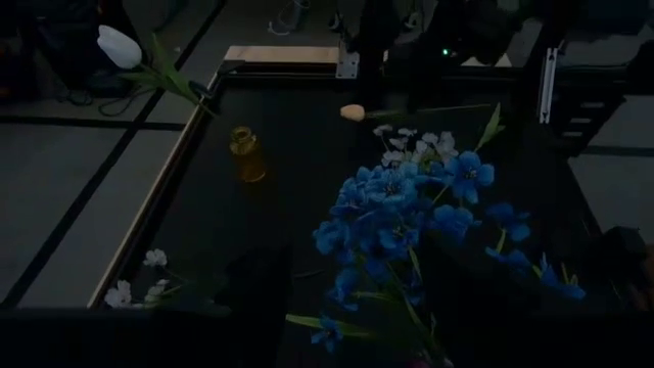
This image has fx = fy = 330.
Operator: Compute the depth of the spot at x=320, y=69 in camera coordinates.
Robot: Approx. 838 mm
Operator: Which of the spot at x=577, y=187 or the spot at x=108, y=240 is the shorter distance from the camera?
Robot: The spot at x=577, y=187
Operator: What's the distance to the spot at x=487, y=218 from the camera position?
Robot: Approx. 549 mm
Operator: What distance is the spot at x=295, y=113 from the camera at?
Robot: Approx. 745 mm
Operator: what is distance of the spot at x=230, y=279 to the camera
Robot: Approx. 70 mm
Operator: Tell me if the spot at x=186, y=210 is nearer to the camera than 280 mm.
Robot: No
